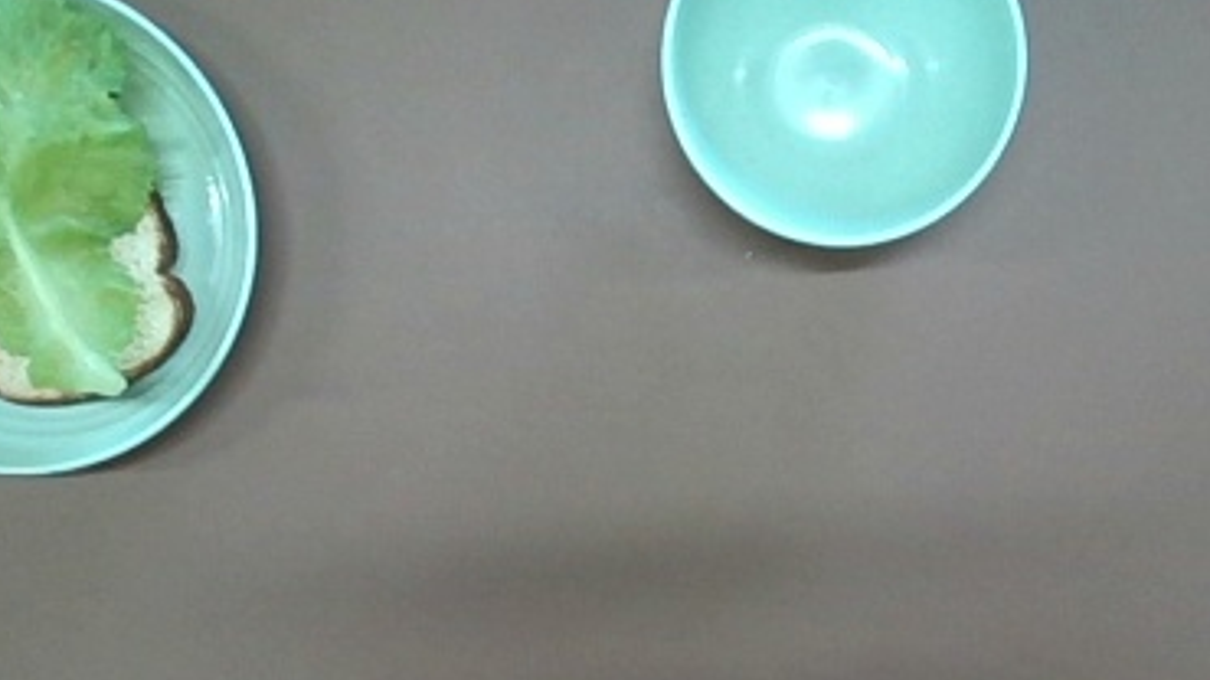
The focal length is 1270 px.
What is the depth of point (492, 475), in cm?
53.8
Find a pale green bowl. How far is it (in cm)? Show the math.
Location: (845, 24)
Opposite edges: (662, 60), (1025, 60)
Span in the image = 1025 - 662 = 363 px
Physical span ≈ 13.5 cm
Distance from the camera = focal length × physical span / span in the image = 1270 × 13.5 / 363 = 47.2 cm
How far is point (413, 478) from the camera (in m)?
0.54
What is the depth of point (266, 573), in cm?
54.3
